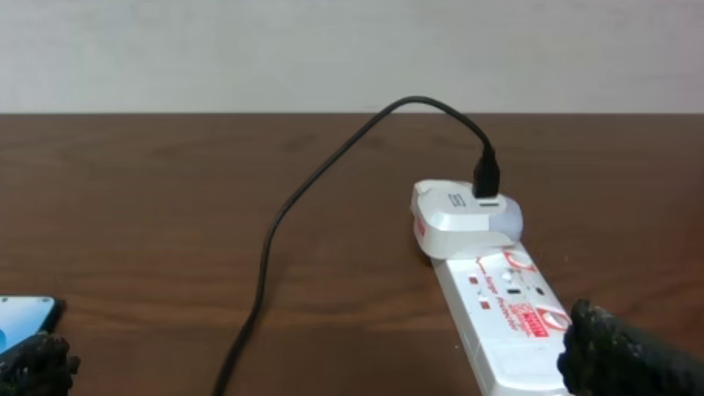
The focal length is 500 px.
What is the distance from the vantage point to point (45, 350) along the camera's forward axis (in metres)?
0.082

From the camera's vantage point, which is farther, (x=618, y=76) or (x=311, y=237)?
(x=618, y=76)

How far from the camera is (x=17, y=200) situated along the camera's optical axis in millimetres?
414

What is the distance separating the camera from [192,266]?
36.2cm

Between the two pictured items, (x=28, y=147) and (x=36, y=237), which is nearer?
(x=36, y=237)

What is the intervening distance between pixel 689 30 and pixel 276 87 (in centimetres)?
47.4

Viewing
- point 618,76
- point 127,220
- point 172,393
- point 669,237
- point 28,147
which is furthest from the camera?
point 618,76

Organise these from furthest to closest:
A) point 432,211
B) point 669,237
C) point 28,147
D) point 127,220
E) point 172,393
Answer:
1. point 28,147
2. point 669,237
3. point 127,220
4. point 432,211
5. point 172,393

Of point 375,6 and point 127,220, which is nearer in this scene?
point 127,220

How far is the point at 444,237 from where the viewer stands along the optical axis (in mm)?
345

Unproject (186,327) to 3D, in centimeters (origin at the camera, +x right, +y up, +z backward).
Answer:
(-10.7, -8.3, -31.5)

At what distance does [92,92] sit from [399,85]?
0.368m

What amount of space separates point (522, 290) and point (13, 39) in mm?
577

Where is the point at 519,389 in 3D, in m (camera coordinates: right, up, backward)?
(0.085, -0.098, -0.272)

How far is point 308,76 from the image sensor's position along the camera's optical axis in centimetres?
58.8

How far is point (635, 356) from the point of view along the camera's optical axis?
0.263 ft

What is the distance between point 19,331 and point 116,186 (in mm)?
180

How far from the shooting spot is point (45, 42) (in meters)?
0.528

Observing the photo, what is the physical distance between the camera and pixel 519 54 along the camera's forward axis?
59.9 centimetres

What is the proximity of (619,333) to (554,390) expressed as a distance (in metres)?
0.210

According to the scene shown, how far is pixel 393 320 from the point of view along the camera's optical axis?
1.097 ft

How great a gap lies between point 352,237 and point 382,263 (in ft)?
0.127

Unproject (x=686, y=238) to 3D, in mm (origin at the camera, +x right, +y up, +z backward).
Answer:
(267, -33, -435)
